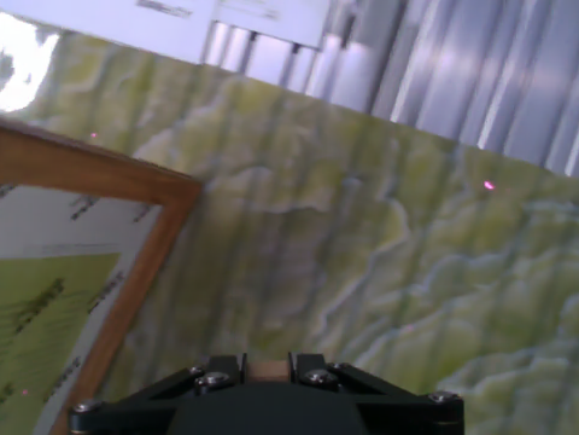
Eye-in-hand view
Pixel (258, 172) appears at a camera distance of 49.2 cm.
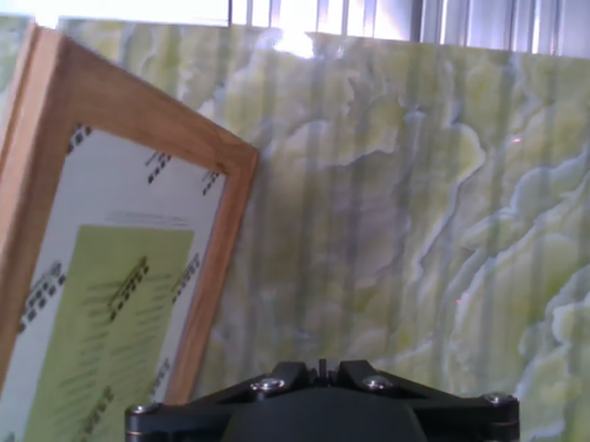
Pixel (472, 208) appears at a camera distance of 46.6 cm.
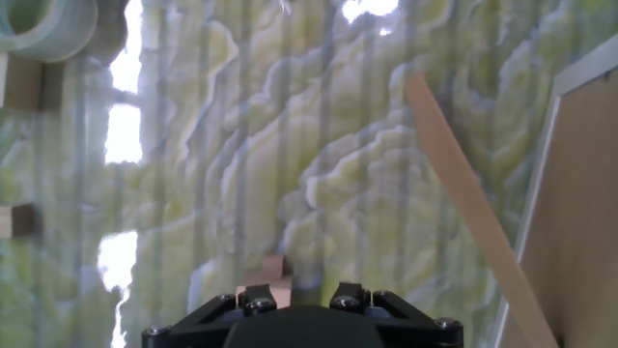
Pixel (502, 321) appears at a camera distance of 42.7 cm.
